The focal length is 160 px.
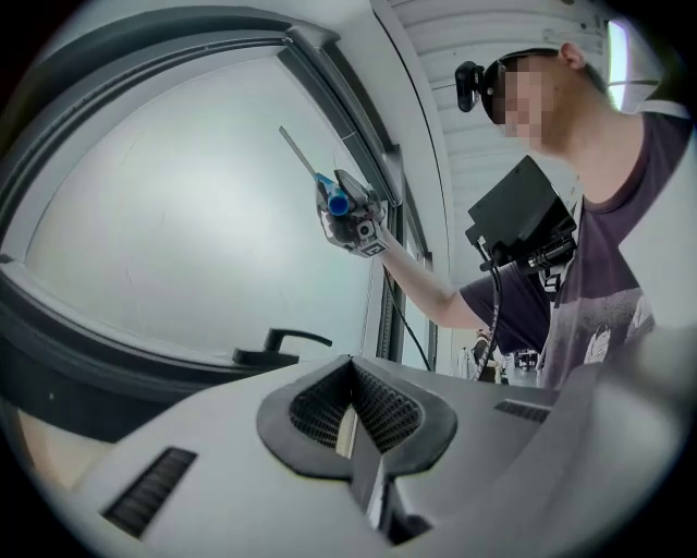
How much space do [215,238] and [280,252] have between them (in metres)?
0.13

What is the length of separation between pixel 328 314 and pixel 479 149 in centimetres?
196.2

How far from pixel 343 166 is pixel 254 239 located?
0.48 meters

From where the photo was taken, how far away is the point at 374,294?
2.021 feet

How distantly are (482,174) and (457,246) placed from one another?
4.411 ft

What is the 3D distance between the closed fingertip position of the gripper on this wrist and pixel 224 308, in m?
0.22

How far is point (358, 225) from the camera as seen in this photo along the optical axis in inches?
12.32

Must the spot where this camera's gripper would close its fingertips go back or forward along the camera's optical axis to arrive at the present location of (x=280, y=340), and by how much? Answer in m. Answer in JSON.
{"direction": "forward", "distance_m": 0.138}

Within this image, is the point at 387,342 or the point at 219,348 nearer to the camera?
the point at 219,348

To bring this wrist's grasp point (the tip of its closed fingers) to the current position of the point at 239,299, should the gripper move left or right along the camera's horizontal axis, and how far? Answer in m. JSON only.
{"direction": "left", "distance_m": 0.185}

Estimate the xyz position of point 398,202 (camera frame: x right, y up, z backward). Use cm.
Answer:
(24.1, 38.0, -76.6)

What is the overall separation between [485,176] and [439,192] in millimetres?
618

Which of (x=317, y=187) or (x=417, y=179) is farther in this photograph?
(x=417, y=179)

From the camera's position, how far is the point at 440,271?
9.385 feet

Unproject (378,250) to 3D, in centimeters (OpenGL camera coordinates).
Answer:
(6.0, 5.8, -34.3)

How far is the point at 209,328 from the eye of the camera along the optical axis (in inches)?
7.32

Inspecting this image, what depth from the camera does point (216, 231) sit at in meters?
0.21

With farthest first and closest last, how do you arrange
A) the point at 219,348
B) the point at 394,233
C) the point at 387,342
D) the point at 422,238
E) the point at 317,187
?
1. the point at 422,238
2. the point at 394,233
3. the point at 387,342
4. the point at 317,187
5. the point at 219,348

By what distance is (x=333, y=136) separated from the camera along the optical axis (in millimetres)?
504

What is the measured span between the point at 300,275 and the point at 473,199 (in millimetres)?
2250

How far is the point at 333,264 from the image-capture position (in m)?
0.46

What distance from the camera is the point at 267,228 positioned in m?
0.29

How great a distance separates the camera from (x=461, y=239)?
2272 mm

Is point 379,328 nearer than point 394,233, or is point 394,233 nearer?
point 379,328

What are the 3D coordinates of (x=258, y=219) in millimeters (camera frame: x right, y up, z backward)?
(-170, 108, -273)

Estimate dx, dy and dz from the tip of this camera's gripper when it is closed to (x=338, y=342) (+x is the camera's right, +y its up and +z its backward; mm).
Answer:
(-42, -130, -332)

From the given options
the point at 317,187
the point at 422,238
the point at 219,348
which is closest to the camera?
the point at 219,348
